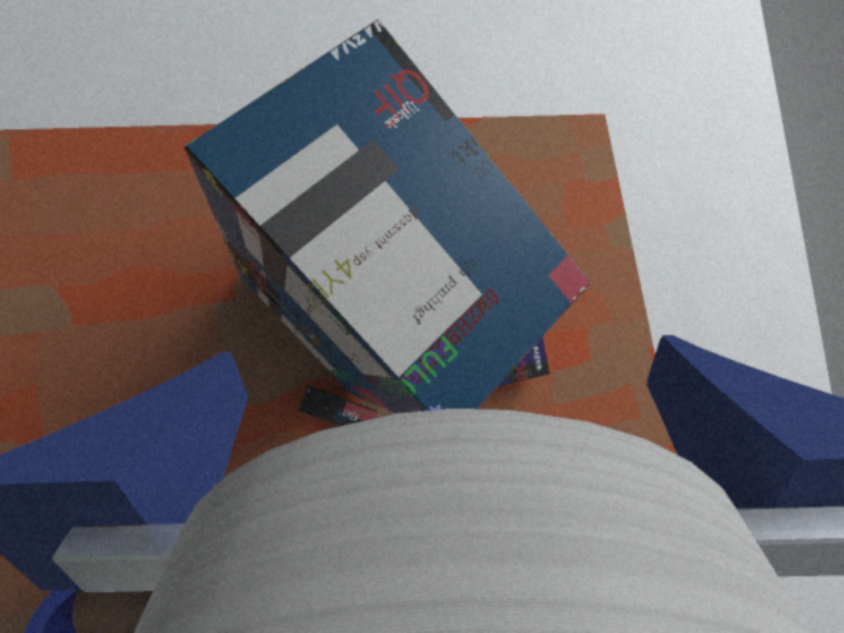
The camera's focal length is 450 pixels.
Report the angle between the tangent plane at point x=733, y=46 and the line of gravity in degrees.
90

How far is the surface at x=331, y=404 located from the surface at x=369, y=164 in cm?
23

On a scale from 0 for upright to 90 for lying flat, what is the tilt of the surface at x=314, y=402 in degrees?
90

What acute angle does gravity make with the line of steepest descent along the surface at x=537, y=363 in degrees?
90

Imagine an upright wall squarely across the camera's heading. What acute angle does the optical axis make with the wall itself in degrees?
19

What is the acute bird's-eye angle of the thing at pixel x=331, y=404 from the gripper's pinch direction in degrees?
23

